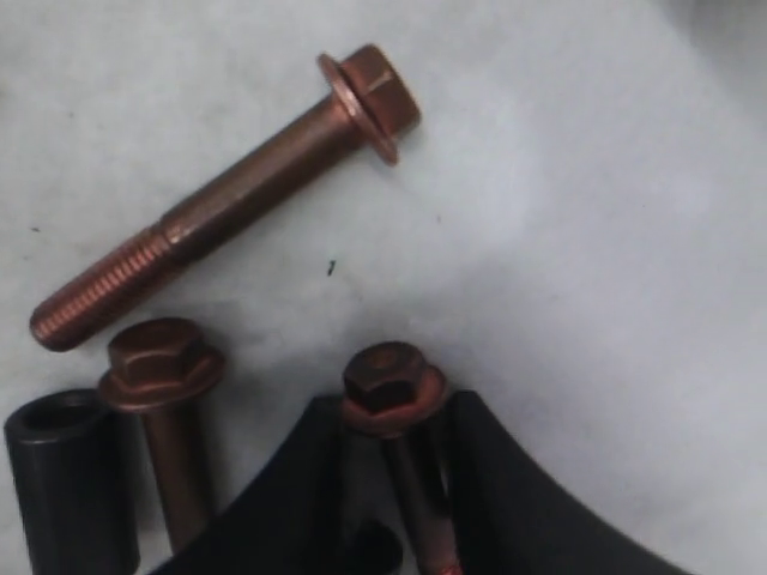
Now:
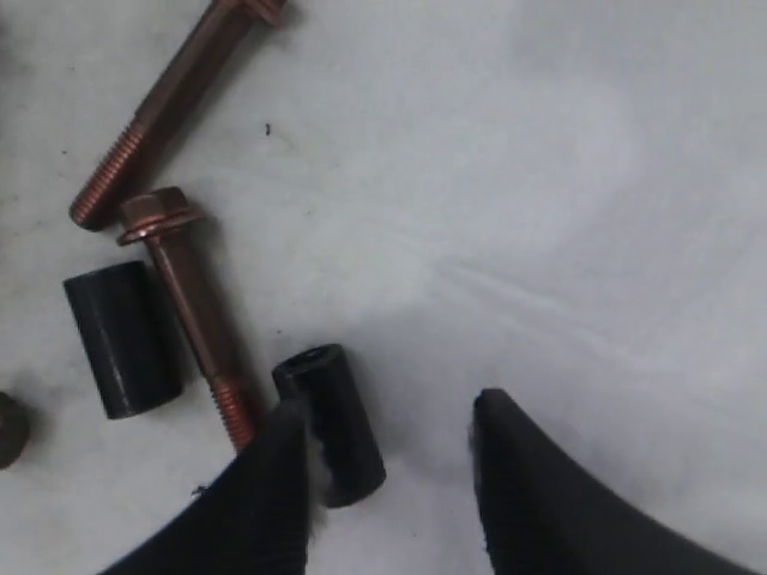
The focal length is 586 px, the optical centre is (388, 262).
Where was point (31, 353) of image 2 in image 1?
out of view
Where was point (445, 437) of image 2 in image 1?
out of view
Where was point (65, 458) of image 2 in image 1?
out of view
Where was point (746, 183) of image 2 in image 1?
out of view
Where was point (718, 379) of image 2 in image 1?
out of view
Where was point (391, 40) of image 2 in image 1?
[518, 198]
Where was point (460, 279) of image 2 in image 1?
hidden
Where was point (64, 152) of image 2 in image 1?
[35, 230]
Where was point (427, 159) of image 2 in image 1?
[510, 343]
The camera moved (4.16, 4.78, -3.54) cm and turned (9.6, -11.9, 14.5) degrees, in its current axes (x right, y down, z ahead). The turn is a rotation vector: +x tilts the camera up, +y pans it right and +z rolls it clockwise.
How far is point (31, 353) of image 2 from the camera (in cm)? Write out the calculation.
Match in image 1: out of view, so can't triangulate
Depth by eye ≈ 14.1 cm
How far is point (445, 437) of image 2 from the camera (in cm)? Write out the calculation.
Match in image 1: out of view, so can't triangulate
Depth by eye ≈ 14.4 cm
